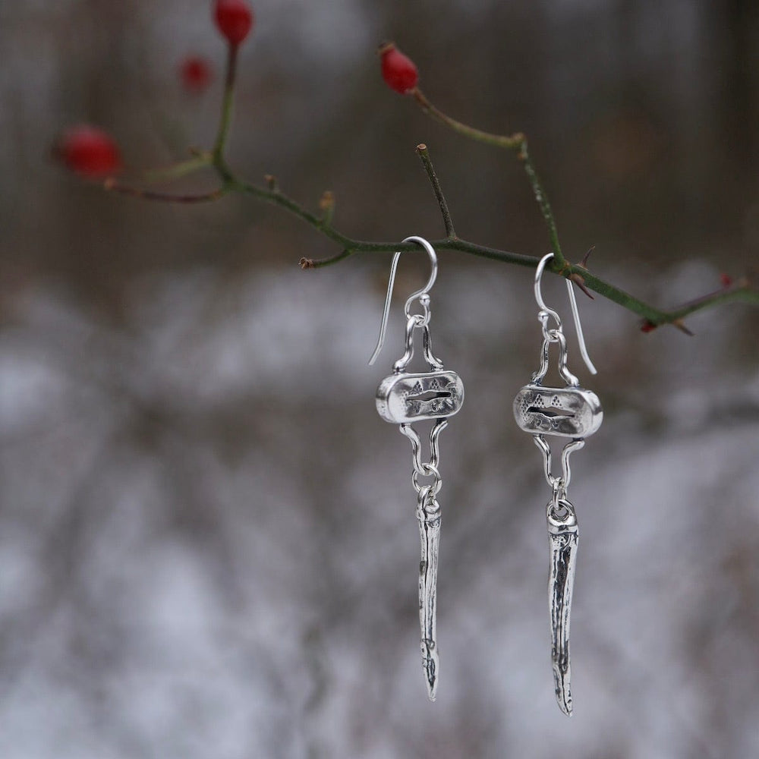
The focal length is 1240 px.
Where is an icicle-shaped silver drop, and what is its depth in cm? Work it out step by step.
Position in the image: (561, 594)
Edge pixels: (562, 499), (562, 711)
Apparent span = 711 - 499 = 212 px
Real span: about 3.5 cm
Depth = focal length * real span / apparent span = 1240 * 3.5 / 212 = 20.5 cm
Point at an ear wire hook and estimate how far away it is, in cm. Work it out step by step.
Position in the image: (411, 297)
Edge pixels: (370, 364), (428, 243)
Apparent span = sqrt((428 - 370)^2 + (364 - 243)^2) = 134 px
Real span: about 2.3 cm
Depth = focal length * real span / apparent span = 1240 * 2.3 / 134 = 21.3 cm
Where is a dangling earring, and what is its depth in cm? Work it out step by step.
Position in the image: (407, 411)
Edge pixels: (410, 237), (433, 700)
Apparent span = sqrt((433 - 410)^2 + (700 - 237)^2) = 464 px
Real span: about 7.8 cm
Depth = focal length * real span / apparent span = 1240 * 7.8 / 464 = 20.8 cm
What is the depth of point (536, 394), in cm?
20.0
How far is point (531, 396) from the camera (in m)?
0.201
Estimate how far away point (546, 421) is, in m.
0.199
